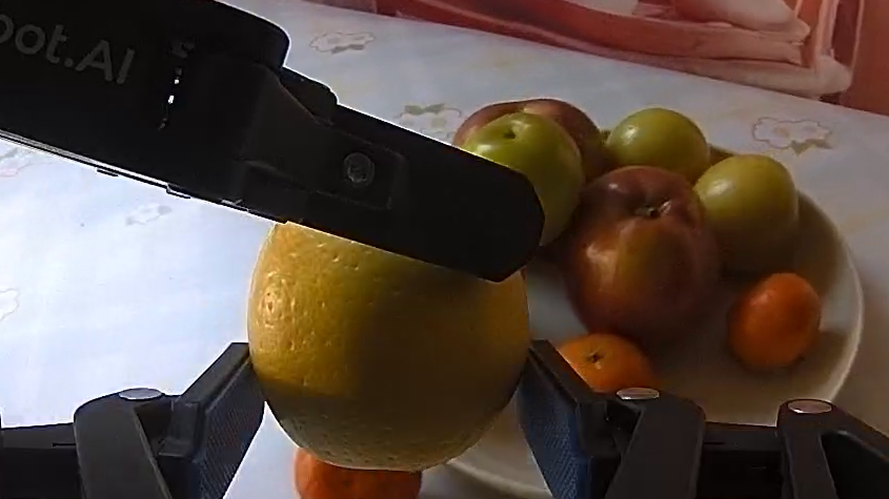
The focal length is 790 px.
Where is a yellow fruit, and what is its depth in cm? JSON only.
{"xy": [387, 360], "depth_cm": 11.2}
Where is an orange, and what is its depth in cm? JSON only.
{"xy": [773, 318], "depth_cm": 24.1}
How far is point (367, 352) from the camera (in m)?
0.112
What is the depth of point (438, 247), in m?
0.114
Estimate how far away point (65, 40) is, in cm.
6.9
